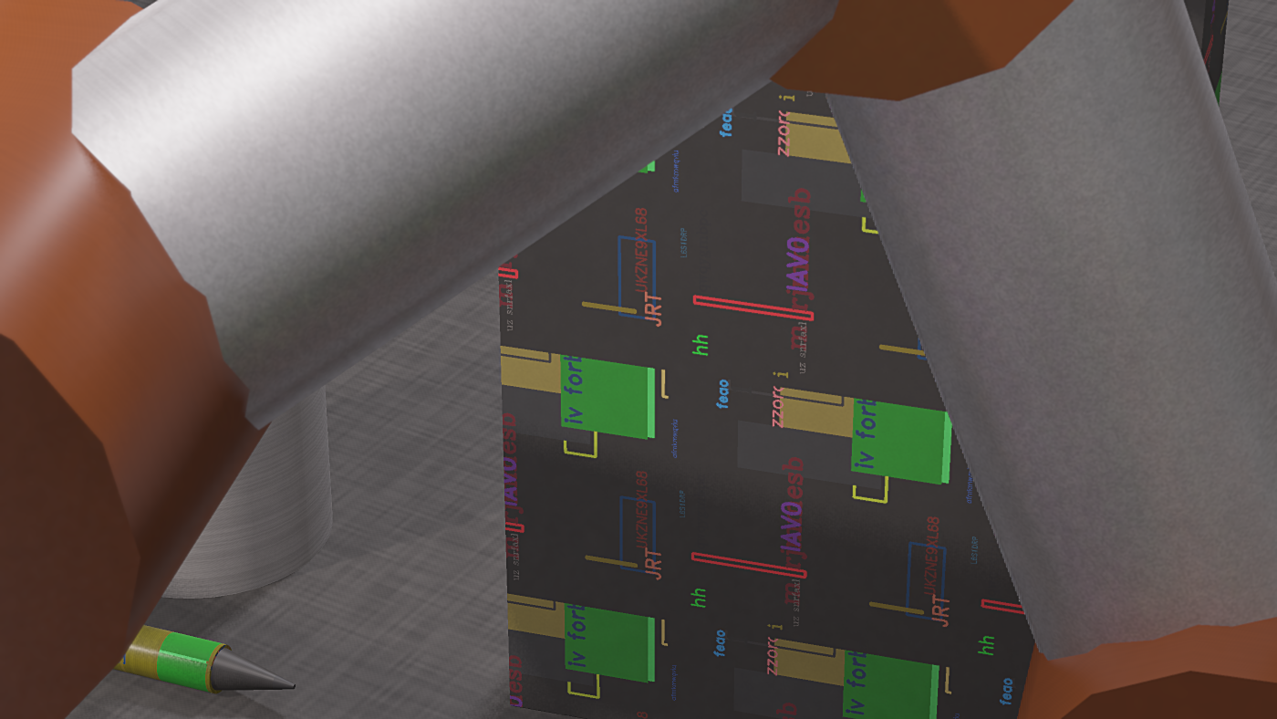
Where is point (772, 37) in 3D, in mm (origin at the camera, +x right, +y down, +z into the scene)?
(28, -67, 699)

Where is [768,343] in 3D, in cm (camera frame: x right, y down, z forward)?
(3.6, -0.4, 92.6)

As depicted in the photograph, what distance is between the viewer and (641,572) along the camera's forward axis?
97.7cm

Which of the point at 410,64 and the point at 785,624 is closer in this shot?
the point at 410,64

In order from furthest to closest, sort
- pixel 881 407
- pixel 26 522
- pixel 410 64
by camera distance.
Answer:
pixel 881 407
pixel 410 64
pixel 26 522

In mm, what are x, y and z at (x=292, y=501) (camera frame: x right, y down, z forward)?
(-110, 45, 1067)

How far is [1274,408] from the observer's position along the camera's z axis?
0.78 meters

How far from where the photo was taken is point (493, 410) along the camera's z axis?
116.5 centimetres

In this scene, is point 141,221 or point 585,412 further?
point 585,412

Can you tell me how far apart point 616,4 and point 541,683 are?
14.84 inches

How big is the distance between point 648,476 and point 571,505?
2.7 centimetres

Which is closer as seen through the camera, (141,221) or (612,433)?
(141,221)

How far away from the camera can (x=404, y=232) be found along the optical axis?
2.172 feet

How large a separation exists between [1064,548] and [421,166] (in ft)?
0.68

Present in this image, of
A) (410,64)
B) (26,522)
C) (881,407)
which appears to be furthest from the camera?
(881,407)

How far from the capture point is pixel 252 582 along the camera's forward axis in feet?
3.51

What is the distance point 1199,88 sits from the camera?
29.82 inches

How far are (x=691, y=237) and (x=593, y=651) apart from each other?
147 millimetres

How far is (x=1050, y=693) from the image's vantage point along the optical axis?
80.2 cm

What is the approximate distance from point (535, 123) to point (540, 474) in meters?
0.31

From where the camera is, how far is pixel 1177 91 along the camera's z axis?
74.7 cm

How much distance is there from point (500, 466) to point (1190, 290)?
16.48 inches

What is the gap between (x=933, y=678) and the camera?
966 mm
